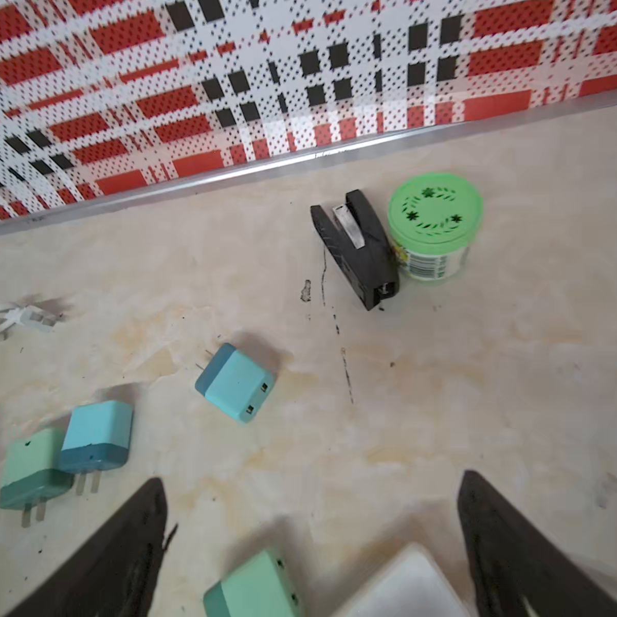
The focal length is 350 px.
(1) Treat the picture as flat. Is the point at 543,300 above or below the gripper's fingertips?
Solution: Above
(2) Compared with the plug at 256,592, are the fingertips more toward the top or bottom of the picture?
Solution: Top
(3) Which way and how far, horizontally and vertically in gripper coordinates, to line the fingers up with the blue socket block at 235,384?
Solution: Left 5.1 centimetres; down 7.9 centimetres
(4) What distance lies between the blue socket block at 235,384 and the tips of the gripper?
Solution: 16.9 centimetres
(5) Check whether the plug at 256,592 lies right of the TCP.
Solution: No
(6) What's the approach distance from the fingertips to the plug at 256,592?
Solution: 4.2 centimetres
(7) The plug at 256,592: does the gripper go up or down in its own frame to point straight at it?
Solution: Down
